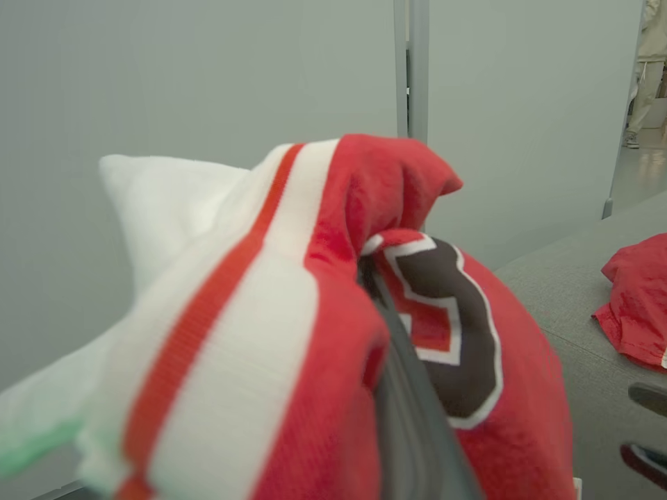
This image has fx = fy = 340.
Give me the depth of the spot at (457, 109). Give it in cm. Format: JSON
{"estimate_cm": 76.3}

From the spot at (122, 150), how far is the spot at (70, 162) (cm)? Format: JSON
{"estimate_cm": 6.8}

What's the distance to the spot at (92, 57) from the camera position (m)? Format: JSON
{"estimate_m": 0.425}

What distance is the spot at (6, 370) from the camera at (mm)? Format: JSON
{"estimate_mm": 491}

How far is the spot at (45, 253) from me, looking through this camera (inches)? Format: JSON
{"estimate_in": 18.7}

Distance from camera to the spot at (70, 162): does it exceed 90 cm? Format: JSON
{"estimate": false}

